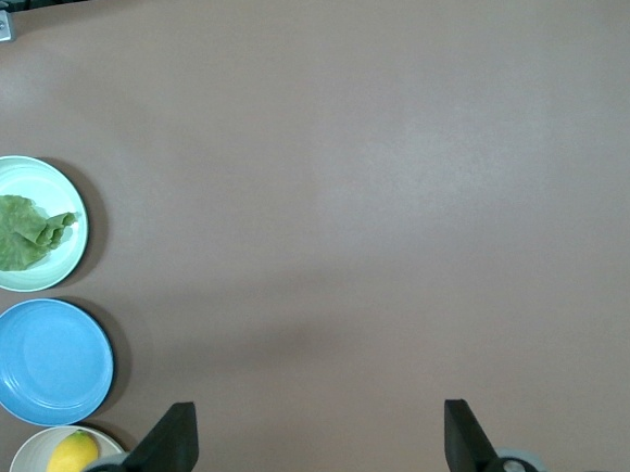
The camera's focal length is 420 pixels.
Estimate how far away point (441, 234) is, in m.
0.61
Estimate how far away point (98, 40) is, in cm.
60.4
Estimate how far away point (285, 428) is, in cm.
64.4
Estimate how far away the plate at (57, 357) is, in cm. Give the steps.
Physical span: about 19.4 cm
Edge pixels: (57, 300), (57, 424)
Span in pixels = 424 - 300 = 124 px
Depth = focal length * physical span / span in pixels = 420 * 19.4 / 124 = 65.7 cm
